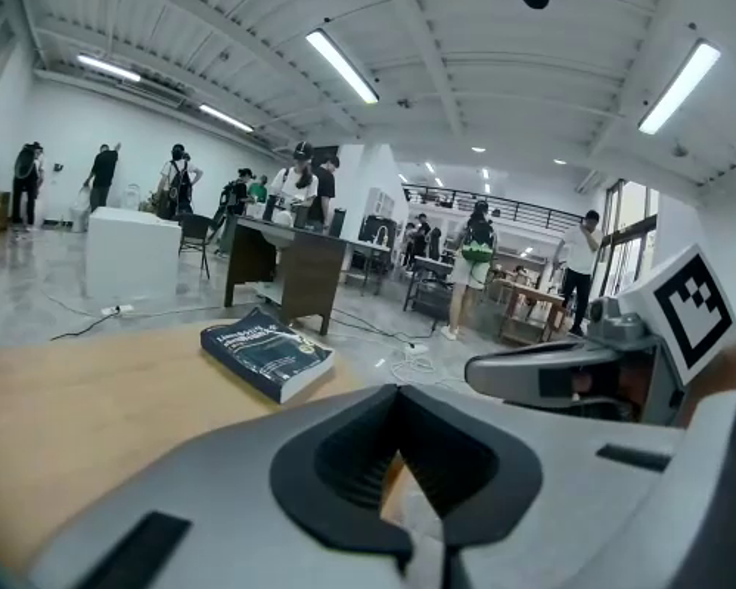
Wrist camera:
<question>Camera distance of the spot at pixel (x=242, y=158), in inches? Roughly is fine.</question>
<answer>172 in.</answer>
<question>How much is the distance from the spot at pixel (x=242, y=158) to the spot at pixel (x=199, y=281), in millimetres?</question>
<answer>3937 mm.</answer>
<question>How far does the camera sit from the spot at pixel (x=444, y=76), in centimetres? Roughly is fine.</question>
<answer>165 cm.</answer>
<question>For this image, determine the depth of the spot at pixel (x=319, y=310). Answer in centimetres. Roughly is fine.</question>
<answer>157 cm.</answer>
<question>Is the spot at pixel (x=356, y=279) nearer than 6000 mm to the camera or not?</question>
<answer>Yep.</answer>
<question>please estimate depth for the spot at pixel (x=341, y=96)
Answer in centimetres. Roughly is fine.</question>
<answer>264 cm.</answer>
